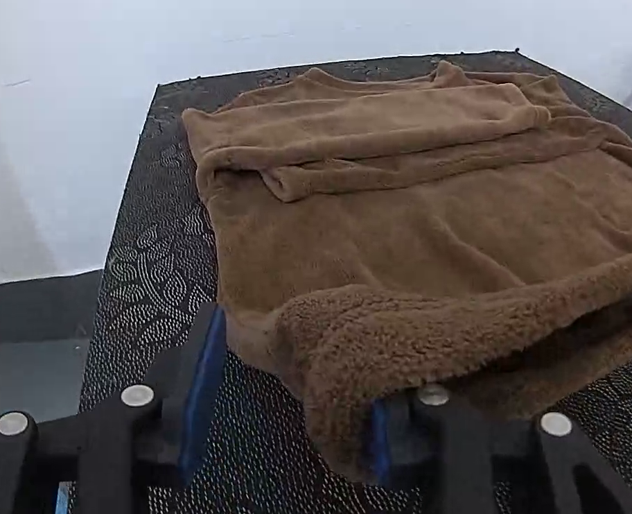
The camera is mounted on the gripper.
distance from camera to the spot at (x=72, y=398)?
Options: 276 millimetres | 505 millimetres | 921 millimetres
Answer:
921 millimetres
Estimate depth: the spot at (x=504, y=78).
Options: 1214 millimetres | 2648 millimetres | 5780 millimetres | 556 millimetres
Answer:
556 millimetres
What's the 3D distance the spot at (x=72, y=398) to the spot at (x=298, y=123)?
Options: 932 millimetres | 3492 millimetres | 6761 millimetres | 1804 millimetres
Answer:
932 millimetres
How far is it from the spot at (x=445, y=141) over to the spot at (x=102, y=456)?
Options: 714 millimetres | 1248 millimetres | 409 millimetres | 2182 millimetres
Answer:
409 millimetres
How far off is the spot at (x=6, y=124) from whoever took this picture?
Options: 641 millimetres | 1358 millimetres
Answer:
641 millimetres
